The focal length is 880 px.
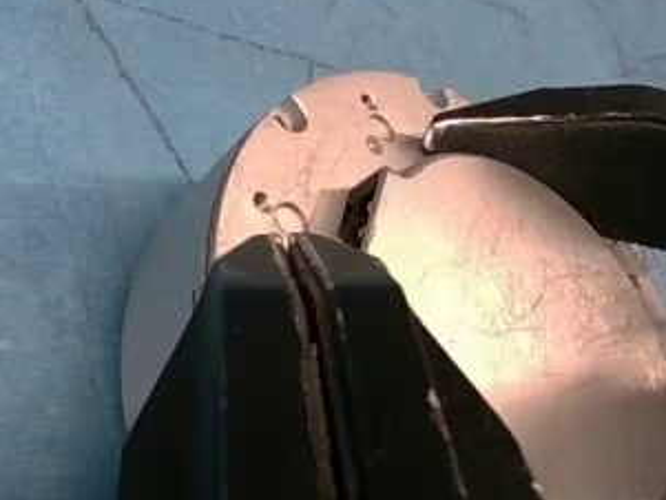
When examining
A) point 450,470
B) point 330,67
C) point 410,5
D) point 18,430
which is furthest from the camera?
point 410,5

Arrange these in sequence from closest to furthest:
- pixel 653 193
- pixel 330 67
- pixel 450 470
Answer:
pixel 450 470
pixel 653 193
pixel 330 67

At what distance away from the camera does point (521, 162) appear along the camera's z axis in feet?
0.444

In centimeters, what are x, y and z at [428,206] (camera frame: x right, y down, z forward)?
(1.2, -0.6, 12.0)

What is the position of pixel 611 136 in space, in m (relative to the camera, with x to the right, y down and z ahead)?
(0.041, -0.017, 0.134)

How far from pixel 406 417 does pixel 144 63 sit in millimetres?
115

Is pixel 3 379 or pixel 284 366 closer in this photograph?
pixel 284 366

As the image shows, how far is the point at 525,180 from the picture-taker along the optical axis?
5.33 inches

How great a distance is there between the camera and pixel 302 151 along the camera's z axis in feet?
0.389

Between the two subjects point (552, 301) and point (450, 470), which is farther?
point (552, 301)

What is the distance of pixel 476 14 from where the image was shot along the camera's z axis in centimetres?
26.1

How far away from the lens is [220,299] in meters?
0.080

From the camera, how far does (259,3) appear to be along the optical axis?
196 mm

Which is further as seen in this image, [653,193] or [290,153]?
[653,193]

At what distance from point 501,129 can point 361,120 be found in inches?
0.82

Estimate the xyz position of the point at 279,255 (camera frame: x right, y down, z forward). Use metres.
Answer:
(-0.006, 0.001, 0.096)

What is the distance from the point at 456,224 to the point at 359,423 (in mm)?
57

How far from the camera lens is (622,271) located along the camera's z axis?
137 millimetres

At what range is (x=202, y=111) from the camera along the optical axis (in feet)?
0.551

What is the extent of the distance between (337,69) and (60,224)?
8.9 cm

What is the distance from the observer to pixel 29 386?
4.71 inches

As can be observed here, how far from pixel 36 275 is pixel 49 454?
27mm

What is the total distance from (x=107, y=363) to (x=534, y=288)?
2.46 inches
